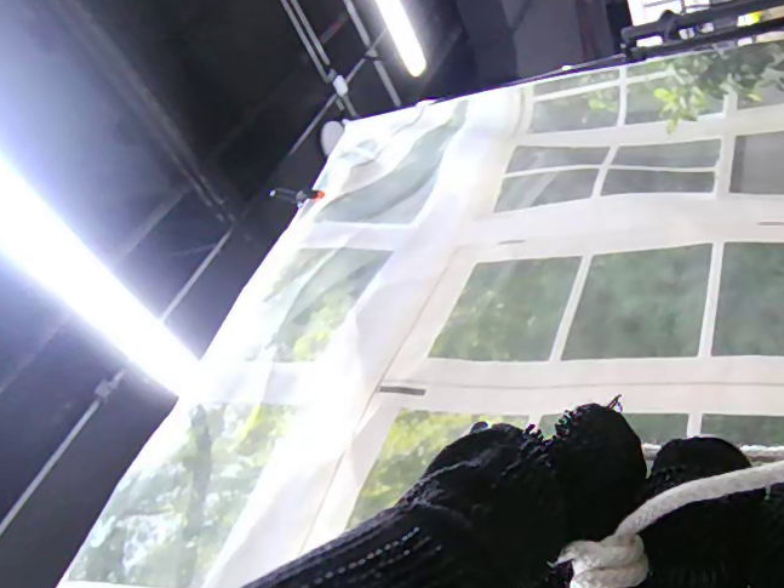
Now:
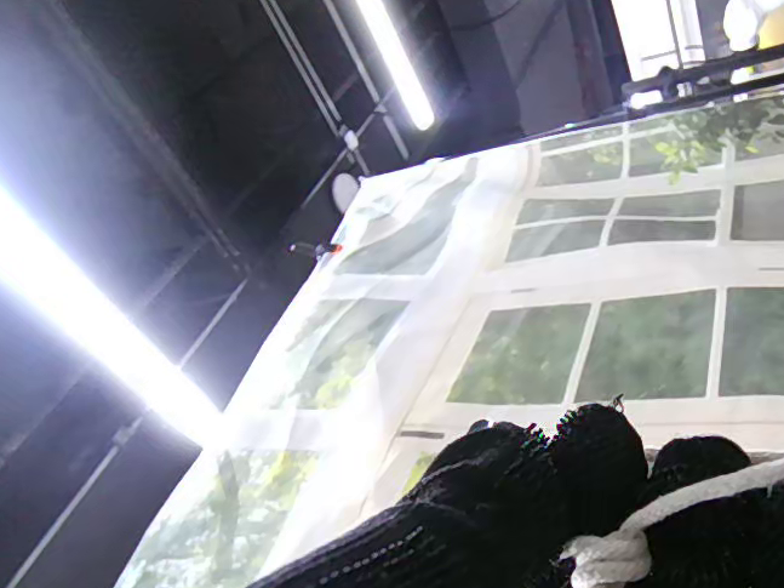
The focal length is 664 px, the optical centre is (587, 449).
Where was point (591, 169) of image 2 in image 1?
[586, 115]
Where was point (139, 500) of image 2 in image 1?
[113, 452]
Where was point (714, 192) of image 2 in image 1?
[713, 141]
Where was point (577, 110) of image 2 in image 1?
[575, 53]
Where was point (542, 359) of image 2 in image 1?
[529, 314]
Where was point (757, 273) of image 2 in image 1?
[756, 228]
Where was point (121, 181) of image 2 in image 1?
[99, 123]
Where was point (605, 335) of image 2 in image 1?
[595, 290]
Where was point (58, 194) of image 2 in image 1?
[33, 136]
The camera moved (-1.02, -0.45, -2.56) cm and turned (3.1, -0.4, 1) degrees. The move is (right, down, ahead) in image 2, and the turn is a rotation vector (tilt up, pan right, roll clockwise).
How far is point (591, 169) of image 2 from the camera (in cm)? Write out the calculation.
In image 1: (586, 115)
Lens distortion: small
With the camera's turn undone = (586, 115) rotated by (-3.1, 0.4, -1) degrees = (585, 159)
Disparity in y = 159 - 169 = -10 px
Pixels from centre = 159 - 449 = -290 px
Depth = (focal length * move down - pixels from centre * move ahead) / disparity = (664 * (-0.45) - (-290) * (-2.56)) / (-10) = (-298.8 - 742.4) / (-10) = -1041.2 / (-10) = 104.1 cm
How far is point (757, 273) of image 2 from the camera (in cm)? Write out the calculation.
In image 1: (756, 228)
Lens distortion: small
With the camera's turn undone = (756, 228) rotated by (-3.1, 0.4, -1) degrees = (755, 264)
Disparity in y = 264 - 273 = -9 px, too small to triangulate
Estimated depth ~ 81.0 cm
